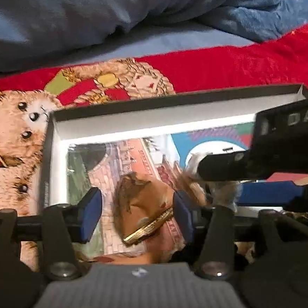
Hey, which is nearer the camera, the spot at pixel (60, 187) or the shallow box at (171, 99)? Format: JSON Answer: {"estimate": "spot at pixel (60, 187)"}
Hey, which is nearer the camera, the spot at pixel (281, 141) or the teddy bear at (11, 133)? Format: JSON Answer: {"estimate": "spot at pixel (281, 141)"}
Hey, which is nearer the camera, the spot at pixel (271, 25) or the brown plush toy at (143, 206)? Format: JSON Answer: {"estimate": "brown plush toy at (143, 206)"}
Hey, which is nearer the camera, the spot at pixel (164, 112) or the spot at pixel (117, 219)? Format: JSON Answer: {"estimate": "spot at pixel (117, 219)"}
